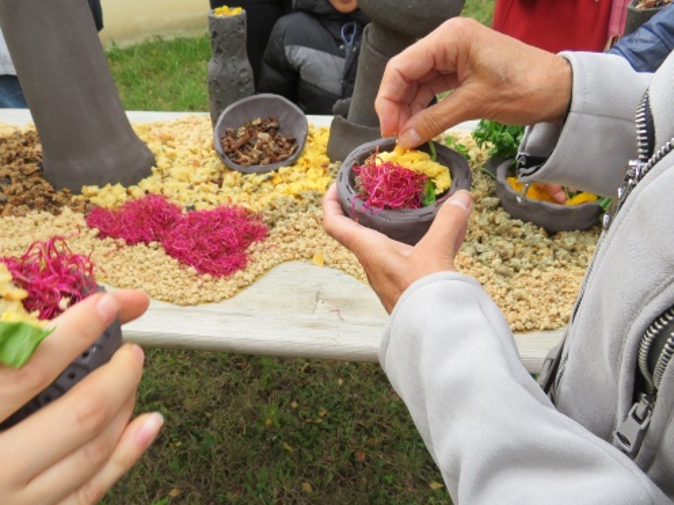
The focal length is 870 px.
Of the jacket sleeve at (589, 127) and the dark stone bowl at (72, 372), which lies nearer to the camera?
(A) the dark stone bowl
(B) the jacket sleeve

(A) the dark stone bowl

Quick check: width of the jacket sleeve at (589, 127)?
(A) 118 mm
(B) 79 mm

(A) 118 mm

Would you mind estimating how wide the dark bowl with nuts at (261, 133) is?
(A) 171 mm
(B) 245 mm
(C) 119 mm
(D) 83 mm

(C) 119 mm

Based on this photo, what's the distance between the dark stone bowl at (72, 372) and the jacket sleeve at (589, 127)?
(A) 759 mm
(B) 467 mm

(B) 467 mm

